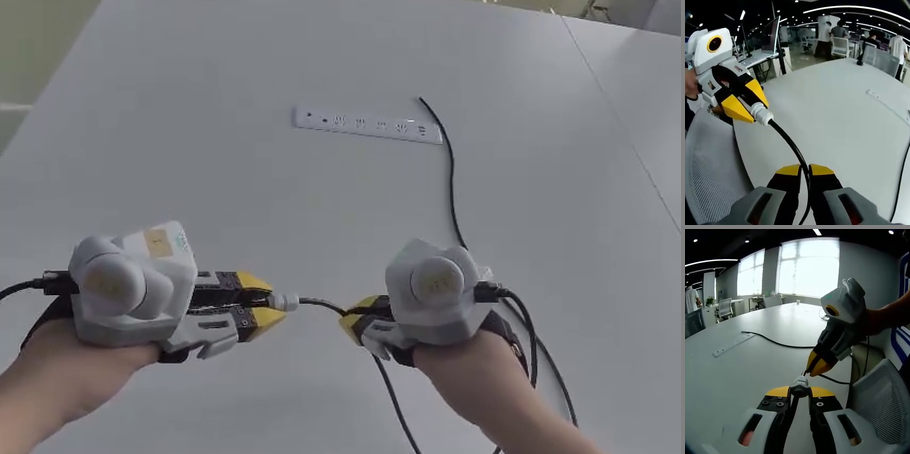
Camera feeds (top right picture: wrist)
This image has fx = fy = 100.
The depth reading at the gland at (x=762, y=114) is 110 mm.
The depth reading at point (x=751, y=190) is 183 mm.
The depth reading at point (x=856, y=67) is 651 mm.
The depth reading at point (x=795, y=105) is 373 mm.
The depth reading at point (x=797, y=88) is 462 mm.
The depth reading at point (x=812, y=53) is 3685 mm.
